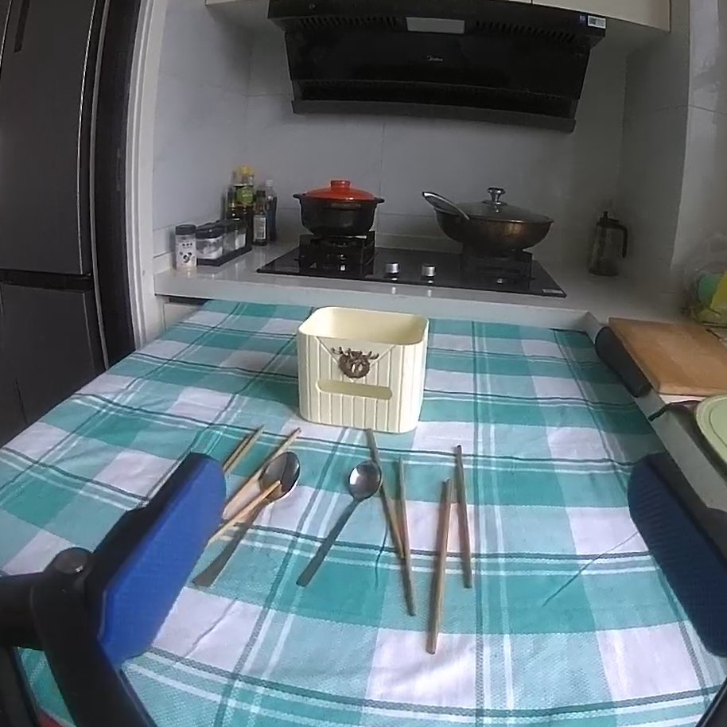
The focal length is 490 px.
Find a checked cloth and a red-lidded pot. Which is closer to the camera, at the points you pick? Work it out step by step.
Checked cloth: at (572, 674), depth ~ 28.4 cm
Red-lidded pot: at (337, 207), depth ~ 125.7 cm
Depths: 28.4 < 125.7
Answer: checked cloth
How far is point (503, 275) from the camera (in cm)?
127.1
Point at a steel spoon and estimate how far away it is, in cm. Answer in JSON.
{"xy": [363, 480], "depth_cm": 50.7}
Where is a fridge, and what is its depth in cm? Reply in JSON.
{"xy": [19, 196], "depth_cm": 98.6}
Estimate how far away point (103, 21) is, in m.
0.837
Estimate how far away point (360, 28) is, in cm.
121.4
